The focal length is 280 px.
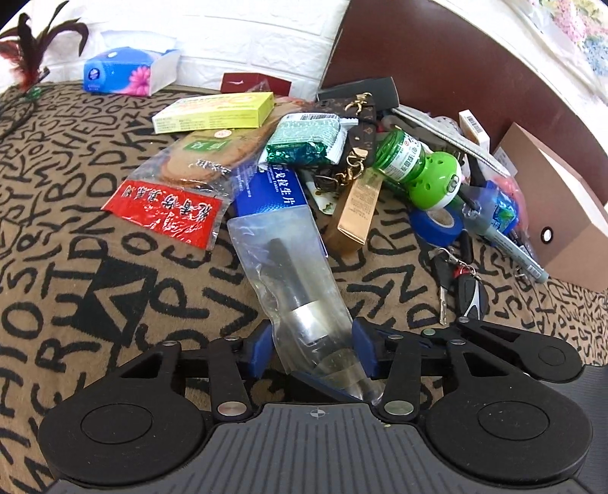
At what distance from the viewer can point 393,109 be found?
1.156ft

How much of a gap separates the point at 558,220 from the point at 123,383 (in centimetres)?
47.4

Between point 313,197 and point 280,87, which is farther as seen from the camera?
point 280,87

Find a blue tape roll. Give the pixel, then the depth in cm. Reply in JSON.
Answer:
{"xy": [437, 224], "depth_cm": 26.4}

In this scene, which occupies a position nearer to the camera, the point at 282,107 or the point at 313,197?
the point at 313,197

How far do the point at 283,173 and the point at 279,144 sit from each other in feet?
0.088

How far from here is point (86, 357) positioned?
0.373ft

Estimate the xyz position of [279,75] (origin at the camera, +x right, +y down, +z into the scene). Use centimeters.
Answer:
(-5.7, -29.7, 39.0)

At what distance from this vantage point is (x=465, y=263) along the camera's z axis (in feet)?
0.853

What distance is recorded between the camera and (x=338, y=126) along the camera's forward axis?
221mm

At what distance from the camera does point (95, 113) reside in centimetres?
25.7

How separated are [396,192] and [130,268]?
254 millimetres

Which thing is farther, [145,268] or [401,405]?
[145,268]

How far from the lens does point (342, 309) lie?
0.498 ft

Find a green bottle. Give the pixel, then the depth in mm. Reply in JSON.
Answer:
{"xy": [418, 167], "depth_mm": 230}

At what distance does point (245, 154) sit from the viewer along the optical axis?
8.67 inches

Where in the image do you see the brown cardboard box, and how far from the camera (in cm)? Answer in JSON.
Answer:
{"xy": [551, 205], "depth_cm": 30.7}

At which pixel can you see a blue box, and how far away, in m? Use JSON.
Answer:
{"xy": [272, 190], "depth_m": 0.218}

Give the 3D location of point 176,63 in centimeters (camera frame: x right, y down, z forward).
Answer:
(-22.6, -31.8, 34.1)

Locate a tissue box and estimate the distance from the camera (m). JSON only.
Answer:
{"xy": [129, 70], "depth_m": 0.271}

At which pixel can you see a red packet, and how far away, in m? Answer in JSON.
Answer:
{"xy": [167, 213], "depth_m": 0.184}

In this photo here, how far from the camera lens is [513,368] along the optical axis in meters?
0.067

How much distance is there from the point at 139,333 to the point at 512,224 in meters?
0.376
